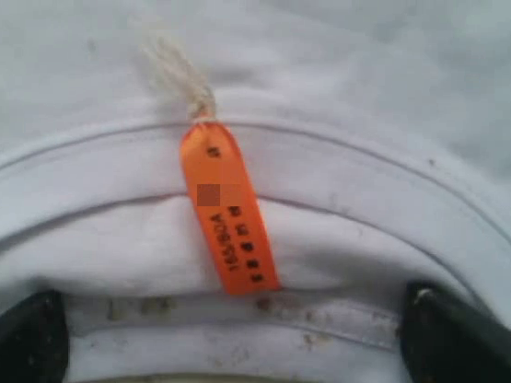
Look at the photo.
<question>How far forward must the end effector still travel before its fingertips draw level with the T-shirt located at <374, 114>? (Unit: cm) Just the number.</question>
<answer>1.3</answer>
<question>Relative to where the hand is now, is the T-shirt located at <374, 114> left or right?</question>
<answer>right</answer>
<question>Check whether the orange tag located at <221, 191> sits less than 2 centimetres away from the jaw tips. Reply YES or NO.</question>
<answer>NO</answer>
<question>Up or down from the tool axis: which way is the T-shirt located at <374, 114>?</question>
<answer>up</answer>
